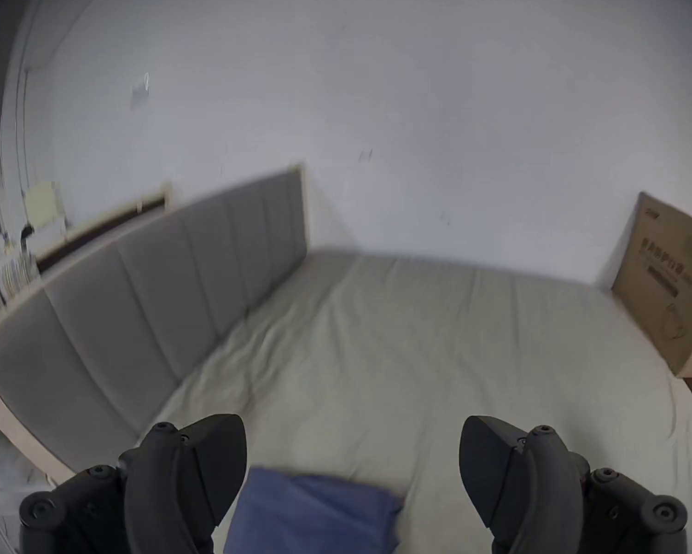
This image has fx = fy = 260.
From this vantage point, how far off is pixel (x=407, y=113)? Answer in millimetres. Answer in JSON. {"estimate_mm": 849}
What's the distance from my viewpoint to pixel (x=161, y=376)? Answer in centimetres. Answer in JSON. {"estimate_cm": 45}
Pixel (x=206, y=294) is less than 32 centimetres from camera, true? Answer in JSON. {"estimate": false}
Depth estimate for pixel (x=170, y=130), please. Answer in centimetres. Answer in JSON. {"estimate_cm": 110}
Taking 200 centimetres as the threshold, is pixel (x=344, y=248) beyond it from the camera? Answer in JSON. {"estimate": false}
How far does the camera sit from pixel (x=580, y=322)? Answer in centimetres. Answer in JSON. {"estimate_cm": 64}
